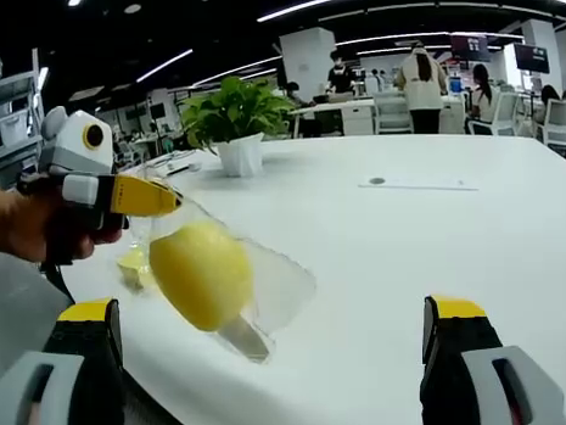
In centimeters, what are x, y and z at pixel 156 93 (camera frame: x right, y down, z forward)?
(-302.4, -280.6, 511.5)

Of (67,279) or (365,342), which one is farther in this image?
(67,279)

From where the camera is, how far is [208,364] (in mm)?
232

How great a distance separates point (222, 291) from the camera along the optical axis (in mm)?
152

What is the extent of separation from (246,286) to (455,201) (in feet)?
1.504

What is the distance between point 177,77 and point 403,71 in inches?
201.94

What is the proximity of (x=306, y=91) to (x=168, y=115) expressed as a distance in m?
3.232

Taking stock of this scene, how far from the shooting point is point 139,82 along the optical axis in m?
4.845

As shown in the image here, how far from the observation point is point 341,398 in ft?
0.585

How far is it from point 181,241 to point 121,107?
667.0 centimetres

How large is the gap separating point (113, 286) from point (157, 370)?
0.748 feet

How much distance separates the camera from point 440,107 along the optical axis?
2169 millimetres

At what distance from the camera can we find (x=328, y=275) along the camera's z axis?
33.9cm

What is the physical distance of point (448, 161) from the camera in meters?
0.627

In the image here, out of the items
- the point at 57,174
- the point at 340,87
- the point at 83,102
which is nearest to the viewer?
the point at 57,174

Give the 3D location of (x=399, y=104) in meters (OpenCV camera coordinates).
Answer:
(1.483, -1.320, 2.772)

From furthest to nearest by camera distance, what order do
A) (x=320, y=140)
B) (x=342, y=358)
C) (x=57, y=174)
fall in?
(x=320, y=140)
(x=342, y=358)
(x=57, y=174)

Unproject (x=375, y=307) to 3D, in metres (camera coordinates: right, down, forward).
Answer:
(0.106, 0.111, 0.269)

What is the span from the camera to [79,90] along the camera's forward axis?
12.966 ft

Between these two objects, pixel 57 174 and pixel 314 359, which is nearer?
pixel 57 174

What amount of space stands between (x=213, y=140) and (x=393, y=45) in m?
6.237

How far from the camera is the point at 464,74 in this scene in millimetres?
2236

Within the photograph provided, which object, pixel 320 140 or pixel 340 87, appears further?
pixel 340 87
